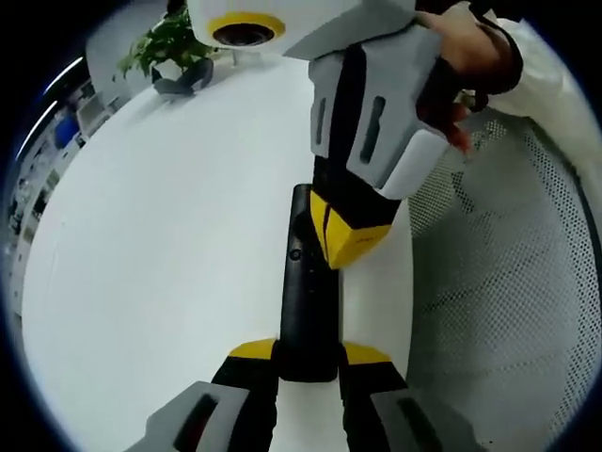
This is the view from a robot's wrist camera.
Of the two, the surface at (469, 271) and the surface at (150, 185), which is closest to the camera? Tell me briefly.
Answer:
The surface at (469, 271) is in front.
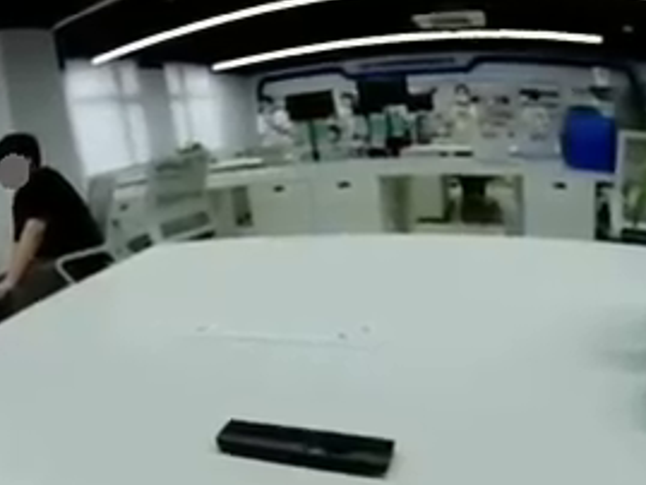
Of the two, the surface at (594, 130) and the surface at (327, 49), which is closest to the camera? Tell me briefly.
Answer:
The surface at (594, 130) is in front.
